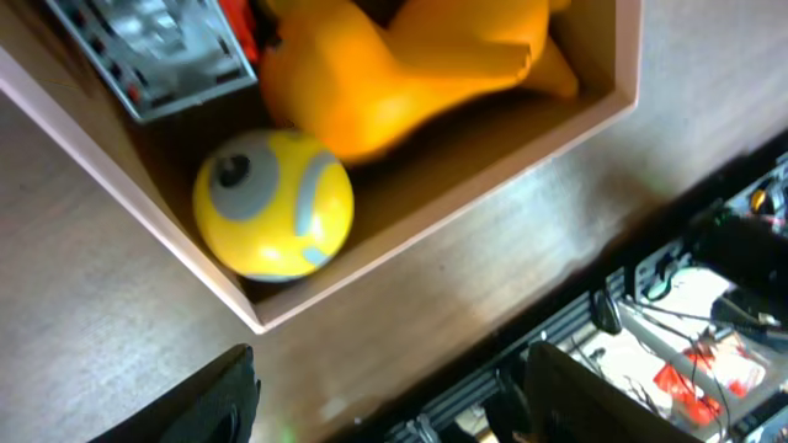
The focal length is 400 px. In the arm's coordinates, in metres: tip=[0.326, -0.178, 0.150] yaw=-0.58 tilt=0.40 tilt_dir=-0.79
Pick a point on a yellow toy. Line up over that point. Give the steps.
Yellow toy: at (272, 188)
Going straight down, the gripper lands at: (330, 239)
Gap right in the picture ≈ -0.017 m
Gap up in the picture ≈ 0.021 m
Picture right, in the arm's axes = (cos(yaw), sin(yaw)) = (cos(-0.58), sin(-0.58)) = (0.836, -0.548)
Picture up, in the arm's axes = (-sin(yaw), cos(yaw)) = (0.548, 0.836)
Move = gap right · picture right + gap up · picture up = -0.017 · (0.836, -0.548) + 0.021 · (0.548, 0.836) = (-0.003, 0.027) m
Goal = tip + move = (0.326, -0.178) + (-0.003, 0.027) = (0.323, -0.151) m
Length of the move = √((-0.003)² + 0.027²) = 0.027 m
Lined up already (within 0.02 m)? 0.027 ≥ 0.02, so no
